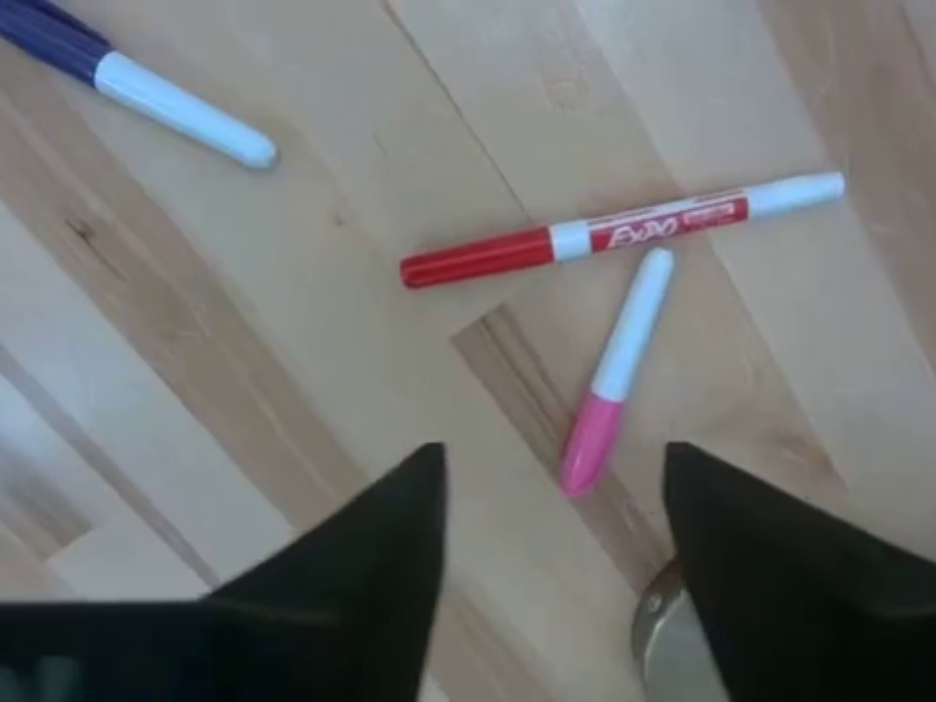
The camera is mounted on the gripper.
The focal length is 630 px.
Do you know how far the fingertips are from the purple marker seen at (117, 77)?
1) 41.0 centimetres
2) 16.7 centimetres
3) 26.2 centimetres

2

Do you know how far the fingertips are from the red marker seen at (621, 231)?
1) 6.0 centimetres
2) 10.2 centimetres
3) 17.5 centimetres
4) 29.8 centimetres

2

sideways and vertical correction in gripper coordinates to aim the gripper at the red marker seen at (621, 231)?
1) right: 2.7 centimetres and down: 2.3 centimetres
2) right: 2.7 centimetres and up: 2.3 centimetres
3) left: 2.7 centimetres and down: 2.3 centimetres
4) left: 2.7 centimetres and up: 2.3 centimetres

2

